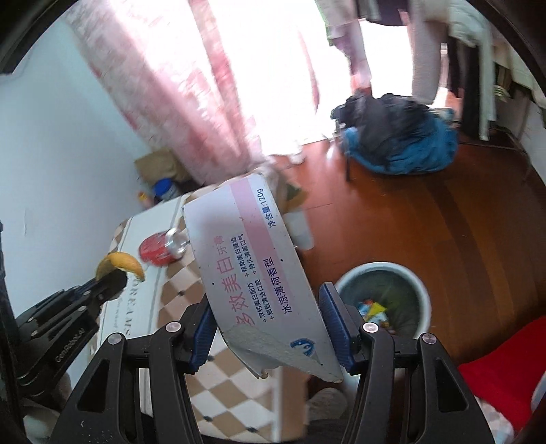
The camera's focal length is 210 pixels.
Question: Estimate the extra distance from the camera to the can seen at (160, 248) compared with the spot at pixel (241, 354). (Unit: centimeters) Round it.
Answer: Something like 31 centimetres.

Question: Which is the far one, the torn white-and-pink toothpaste box seen at (258, 270) or the white bin seen at (384, 301)?
Answer: The farther one is the white bin.

Question: Please determine how far apart the table seen at (218, 372) and the spot at pixel (102, 327) are. (Unit: centimeters) Round it.
Answer: approx 41 centimetres

Question: Identify whichever of the spot at pixel (254, 396) and the spot at pixel (147, 144) lies farther from the camera.
Answer: I'd go with the spot at pixel (147, 144).

Question: camera to the spot at pixel (177, 316) longer than camera to the table seen at (218, 372)?
Answer: Yes.

